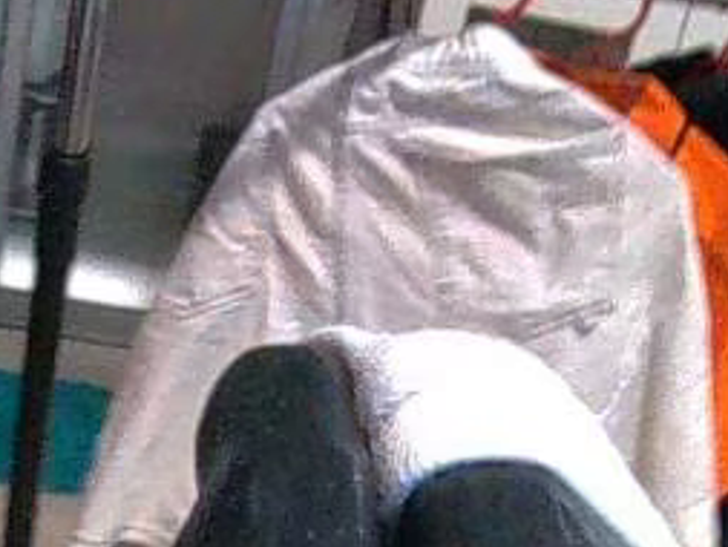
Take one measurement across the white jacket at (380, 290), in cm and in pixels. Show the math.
Actual span ≈ 41.4 cm
Opposite edges: (162, 286), (703, 298)
Span in the image = √((703 - 162)² + (298 - 286)²) = 541 px
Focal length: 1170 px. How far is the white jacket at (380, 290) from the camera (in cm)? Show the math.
Depth = focal length · actual span / span in the image = 1170 · 41.4 / 541 = 89.5 cm
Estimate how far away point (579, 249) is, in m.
0.874
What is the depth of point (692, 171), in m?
0.917
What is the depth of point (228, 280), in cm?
92.4
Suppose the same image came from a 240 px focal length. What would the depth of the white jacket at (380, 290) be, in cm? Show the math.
Depth = focal length · actual span / span in the image = 240 · 41.4 / 541 = 18.4 cm
